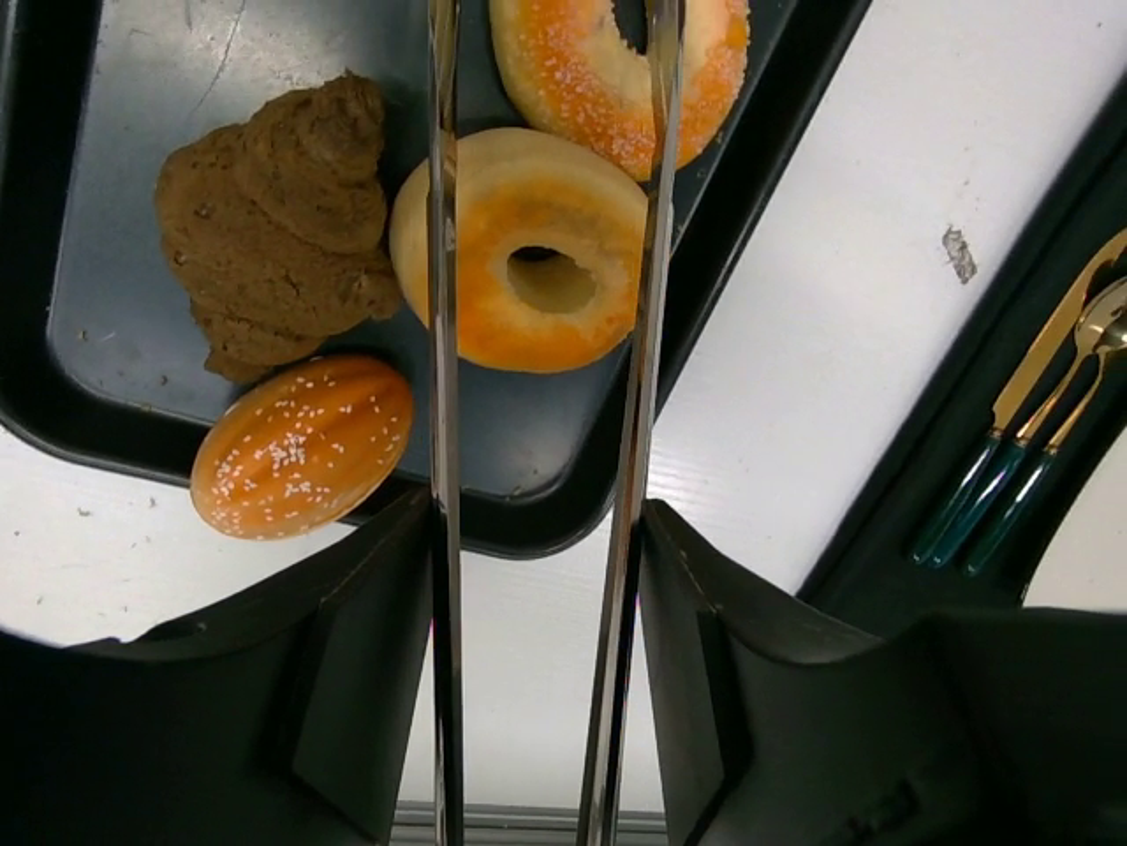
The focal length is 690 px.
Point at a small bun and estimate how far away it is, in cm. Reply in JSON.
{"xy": [310, 441], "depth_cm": 23.2}
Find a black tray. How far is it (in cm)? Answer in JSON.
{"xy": [111, 83], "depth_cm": 21.6}
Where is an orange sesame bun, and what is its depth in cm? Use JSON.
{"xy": [576, 80], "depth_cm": 21.6}
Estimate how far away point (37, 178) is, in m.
0.21
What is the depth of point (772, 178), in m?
0.26
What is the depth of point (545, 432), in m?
0.31
